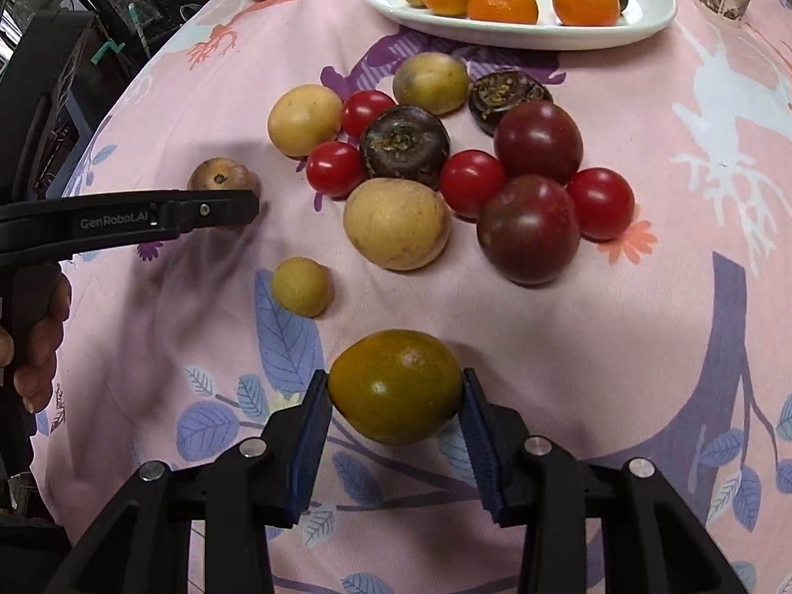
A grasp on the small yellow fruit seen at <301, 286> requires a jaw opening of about one inch.
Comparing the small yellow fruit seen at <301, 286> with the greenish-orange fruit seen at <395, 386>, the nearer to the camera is the greenish-orange fruit.
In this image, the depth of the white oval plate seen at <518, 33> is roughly six inches.
